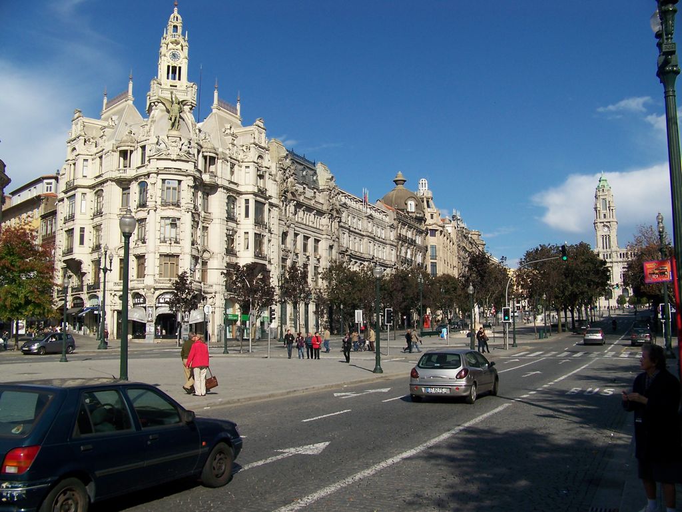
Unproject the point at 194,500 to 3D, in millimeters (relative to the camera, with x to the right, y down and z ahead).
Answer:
(-1748, 2922, 7309)

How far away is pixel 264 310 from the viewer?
6788cm

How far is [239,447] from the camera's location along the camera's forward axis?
26.9ft

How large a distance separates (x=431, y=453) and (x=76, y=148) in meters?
65.5

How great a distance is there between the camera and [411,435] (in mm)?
11641

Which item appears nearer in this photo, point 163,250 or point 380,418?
point 380,418

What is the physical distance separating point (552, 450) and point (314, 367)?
1965cm

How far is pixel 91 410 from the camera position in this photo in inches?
251

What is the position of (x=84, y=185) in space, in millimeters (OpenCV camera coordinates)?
(-27274, -7499, 64938)

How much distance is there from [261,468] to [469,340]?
5424 cm

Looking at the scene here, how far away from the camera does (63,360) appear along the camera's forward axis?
3148 centimetres

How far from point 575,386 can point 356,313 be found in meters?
22.1

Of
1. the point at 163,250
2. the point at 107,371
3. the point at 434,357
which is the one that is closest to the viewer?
the point at 434,357

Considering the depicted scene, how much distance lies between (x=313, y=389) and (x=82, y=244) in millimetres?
51466

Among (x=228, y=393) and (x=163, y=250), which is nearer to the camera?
(x=228, y=393)

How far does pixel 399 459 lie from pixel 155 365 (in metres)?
21.8

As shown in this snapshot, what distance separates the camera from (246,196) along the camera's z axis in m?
67.6

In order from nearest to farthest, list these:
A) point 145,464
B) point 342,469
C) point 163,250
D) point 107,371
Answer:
1. point 145,464
2. point 342,469
3. point 107,371
4. point 163,250

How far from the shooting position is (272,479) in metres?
8.23

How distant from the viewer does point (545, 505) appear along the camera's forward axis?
23.8ft

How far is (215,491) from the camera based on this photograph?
768 cm

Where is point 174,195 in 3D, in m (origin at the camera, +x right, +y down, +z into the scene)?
(-16.39, -5.98, 60.28)

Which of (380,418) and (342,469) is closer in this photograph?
(342,469)
